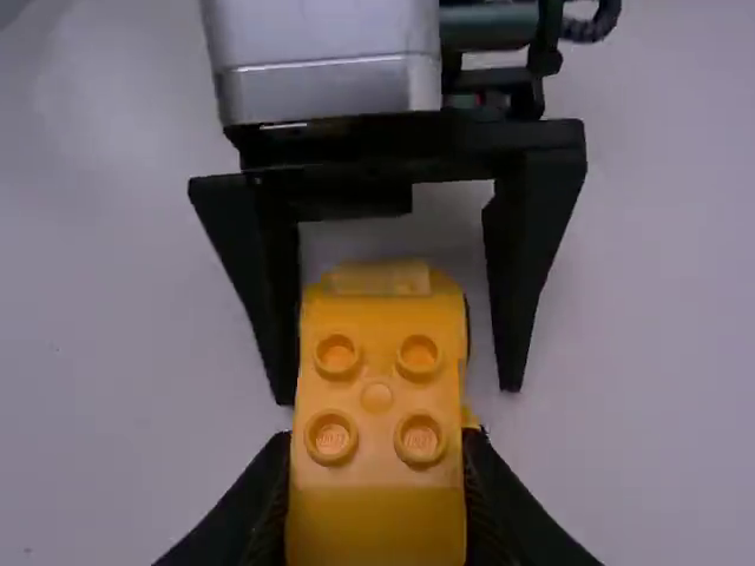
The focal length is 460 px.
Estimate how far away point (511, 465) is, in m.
0.156
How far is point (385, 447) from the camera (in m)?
0.086
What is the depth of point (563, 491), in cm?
15.1
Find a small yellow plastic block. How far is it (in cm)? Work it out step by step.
Position in the image: (375, 492)
Edges: (295, 413), (461, 414)
Size in the image = √((461 - 295)² + (414 - 413)²) = 166 px
Real size ≈ 3.2 cm
Distance = focal length · real size / size in the image = 460 · 3.2 / 166 = 8.9 cm
